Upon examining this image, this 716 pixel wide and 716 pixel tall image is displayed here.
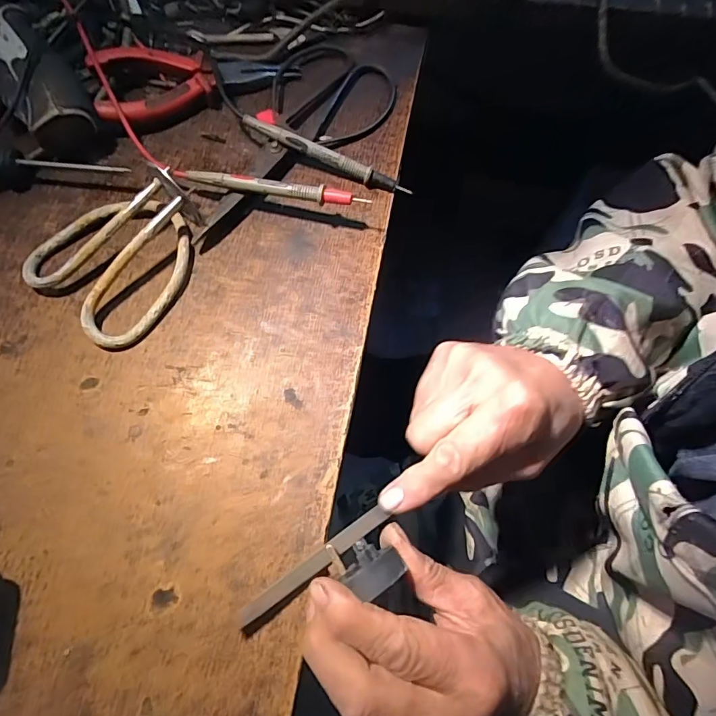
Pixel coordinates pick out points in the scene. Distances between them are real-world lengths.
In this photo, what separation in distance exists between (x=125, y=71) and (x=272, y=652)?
0.40 metres

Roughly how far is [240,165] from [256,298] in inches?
4.32

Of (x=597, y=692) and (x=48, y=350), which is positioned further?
(x=48, y=350)

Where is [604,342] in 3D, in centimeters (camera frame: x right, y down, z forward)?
(14.1, -0.9, 27.3)

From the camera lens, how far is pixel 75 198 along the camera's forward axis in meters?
0.33

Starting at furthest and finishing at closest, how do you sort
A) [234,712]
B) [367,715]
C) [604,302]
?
[604,302]
[234,712]
[367,715]

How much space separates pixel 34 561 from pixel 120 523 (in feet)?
0.14

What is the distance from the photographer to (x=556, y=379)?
0.873 feet

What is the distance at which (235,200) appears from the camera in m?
0.31

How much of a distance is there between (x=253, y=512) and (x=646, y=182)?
1.279 ft

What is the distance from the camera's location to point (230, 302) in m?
0.30

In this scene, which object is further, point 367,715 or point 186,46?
point 186,46

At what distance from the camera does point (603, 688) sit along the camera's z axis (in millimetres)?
242

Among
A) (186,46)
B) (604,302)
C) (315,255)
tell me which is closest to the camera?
(604,302)

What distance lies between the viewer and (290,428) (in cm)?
27.5

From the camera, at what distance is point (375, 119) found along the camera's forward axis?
0.36m

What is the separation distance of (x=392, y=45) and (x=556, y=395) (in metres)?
0.33

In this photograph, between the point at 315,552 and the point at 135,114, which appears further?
the point at 135,114

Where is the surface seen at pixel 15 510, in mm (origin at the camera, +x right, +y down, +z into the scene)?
(-181, 81, 252)

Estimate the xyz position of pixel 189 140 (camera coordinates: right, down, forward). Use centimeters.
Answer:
(-12.4, -16.0, 35.1)

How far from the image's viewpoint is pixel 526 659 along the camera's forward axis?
23.7 cm

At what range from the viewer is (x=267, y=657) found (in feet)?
0.76

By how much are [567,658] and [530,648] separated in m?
0.02
